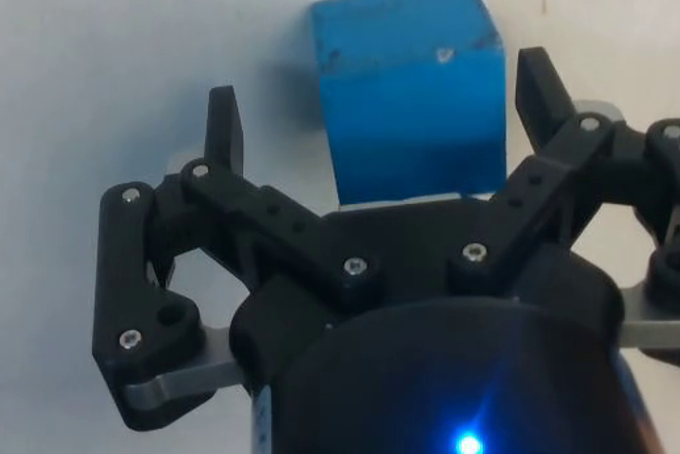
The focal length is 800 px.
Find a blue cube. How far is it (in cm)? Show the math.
Location: (411, 86)
Edges: (320, 101), (505, 80)
Size in pixels = sqrt((505 - 320)^2 + (101 - 80)^2) = 186 px
Real size ≈ 5.0 cm
Depth = focal length * real size / size in pixels = 800 * 5.0 / 186 = 21.5 cm
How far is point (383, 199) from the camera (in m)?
0.24
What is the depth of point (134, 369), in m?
0.14
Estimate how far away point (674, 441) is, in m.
0.40
